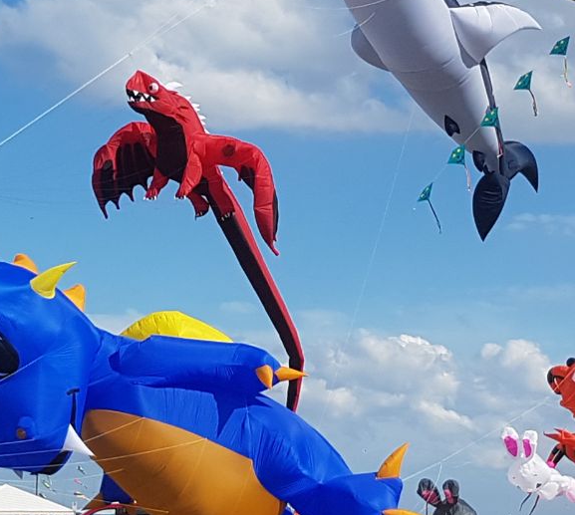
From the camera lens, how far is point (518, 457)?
38283mm

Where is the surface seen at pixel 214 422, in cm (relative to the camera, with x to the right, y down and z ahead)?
(-112, 255, 1879)

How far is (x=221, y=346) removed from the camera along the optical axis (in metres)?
19.1

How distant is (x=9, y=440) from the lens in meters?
16.9

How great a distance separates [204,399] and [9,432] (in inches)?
128

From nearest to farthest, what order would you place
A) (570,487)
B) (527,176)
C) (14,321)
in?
1. (14,321)
2. (527,176)
3. (570,487)

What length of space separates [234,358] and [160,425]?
157cm

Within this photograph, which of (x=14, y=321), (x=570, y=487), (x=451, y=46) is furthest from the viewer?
(x=570, y=487)

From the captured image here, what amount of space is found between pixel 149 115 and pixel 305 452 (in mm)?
6558

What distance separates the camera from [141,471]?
18394 mm

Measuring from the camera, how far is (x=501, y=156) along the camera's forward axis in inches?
940

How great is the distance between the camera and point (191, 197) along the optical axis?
74.3 ft

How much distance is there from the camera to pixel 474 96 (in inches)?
837

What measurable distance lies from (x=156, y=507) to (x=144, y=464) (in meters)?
0.90

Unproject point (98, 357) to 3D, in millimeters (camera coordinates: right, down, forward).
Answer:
(-2887, 1517, 18486)

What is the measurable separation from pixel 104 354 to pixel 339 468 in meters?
4.41

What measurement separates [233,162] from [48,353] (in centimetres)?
658

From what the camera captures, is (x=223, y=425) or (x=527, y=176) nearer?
(x=223, y=425)

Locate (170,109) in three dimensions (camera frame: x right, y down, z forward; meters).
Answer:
(-2.08, -2.65, 21.48)

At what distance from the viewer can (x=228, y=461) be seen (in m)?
18.9

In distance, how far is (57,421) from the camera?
17233mm

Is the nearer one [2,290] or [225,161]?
[2,290]

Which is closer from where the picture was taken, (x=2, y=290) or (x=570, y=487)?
(x=2, y=290)
